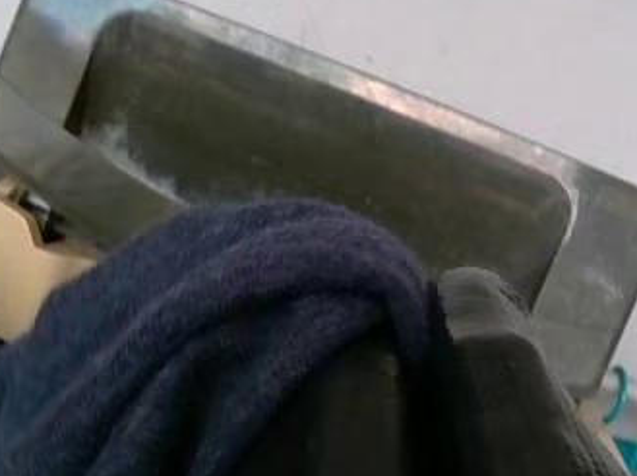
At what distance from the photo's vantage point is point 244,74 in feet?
1.623

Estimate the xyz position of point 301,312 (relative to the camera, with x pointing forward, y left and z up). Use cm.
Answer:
(7.3, 0.2, -0.7)

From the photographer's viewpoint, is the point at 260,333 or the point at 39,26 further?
the point at 39,26

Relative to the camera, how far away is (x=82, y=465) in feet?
0.235

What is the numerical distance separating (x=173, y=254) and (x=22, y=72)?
49.3 cm

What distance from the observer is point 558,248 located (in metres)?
0.429

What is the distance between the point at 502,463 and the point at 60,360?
4.6cm

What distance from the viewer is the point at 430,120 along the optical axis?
45.9 cm

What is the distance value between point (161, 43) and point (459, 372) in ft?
1.558

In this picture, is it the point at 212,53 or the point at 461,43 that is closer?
the point at 212,53

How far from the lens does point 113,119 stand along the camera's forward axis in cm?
52.4

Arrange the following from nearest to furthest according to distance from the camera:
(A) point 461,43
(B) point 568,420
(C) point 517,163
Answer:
(B) point 568,420 → (C) point 517,163 → (A) point 461,43

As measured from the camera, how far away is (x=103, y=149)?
52.8cm

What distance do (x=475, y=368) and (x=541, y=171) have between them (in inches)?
15.17

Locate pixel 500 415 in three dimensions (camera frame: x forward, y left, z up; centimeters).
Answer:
(6.4, -1.5, -1.5)

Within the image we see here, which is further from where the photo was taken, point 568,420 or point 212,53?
point 212,53

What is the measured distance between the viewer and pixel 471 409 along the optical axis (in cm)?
6.5

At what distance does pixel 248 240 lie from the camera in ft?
0.260

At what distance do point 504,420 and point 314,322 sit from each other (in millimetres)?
19

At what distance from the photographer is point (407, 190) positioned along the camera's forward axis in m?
0.459

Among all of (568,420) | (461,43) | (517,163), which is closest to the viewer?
(568,420)

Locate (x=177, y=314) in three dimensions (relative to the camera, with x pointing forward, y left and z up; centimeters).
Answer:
(7.5, 1.3, -0.7)

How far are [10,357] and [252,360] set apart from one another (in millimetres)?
35
